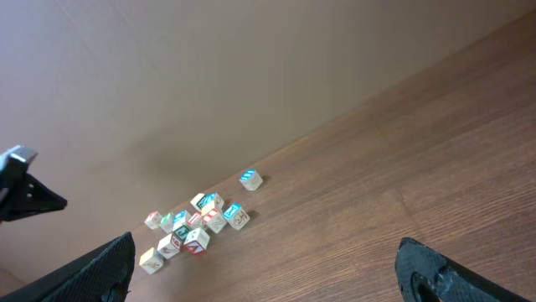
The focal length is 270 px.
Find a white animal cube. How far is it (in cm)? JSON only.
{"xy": [235, 215], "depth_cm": 46.0}
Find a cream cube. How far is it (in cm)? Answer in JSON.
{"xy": [170, 243], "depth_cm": 51.2}
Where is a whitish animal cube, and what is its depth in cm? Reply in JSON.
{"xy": [249, 179], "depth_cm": 54.5}
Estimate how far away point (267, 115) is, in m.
0.612
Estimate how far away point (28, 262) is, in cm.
83.0
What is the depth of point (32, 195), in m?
0.434
